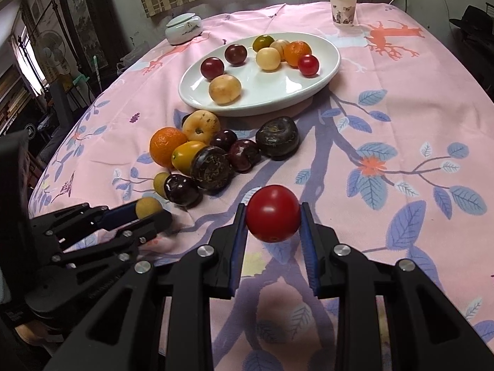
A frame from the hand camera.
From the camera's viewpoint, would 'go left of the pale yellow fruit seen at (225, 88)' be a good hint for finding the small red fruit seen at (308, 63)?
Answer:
no
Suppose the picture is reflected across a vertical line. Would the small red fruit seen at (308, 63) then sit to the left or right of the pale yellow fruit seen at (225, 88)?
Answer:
left
